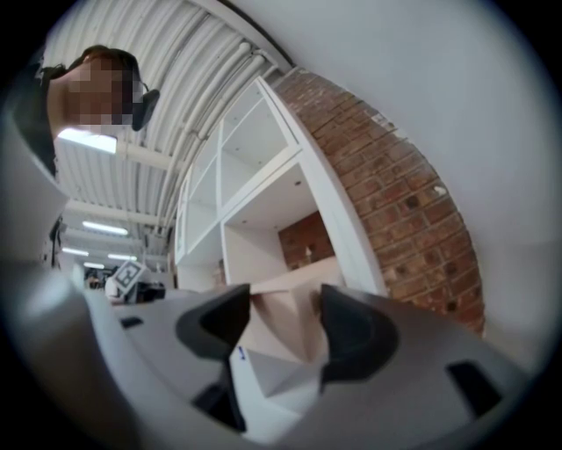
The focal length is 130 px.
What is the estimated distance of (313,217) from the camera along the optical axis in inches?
20.03

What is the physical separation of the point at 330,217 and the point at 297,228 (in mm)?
395

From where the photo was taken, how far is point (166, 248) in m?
3.175

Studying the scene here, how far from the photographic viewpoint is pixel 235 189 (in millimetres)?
429

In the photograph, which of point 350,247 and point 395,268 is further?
point 395,268

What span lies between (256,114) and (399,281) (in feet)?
2.283

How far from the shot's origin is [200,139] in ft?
3.672

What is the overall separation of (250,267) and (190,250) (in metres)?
0.393

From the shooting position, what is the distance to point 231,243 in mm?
328

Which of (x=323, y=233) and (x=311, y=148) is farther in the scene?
(x=323, y=233)

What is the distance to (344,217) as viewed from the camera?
14.6cm

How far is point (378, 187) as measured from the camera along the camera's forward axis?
1.242 ft

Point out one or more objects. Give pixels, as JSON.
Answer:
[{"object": "box", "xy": [286, 308]}]

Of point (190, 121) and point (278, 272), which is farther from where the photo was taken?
point (190, 121)

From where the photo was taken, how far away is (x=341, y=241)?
0.145 meters

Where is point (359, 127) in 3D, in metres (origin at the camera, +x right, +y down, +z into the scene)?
(0.311, -0.387, 0.432)

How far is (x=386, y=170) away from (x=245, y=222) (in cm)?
48.7

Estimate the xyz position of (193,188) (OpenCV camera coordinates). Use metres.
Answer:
(-0.568, -0.214, 0.731)
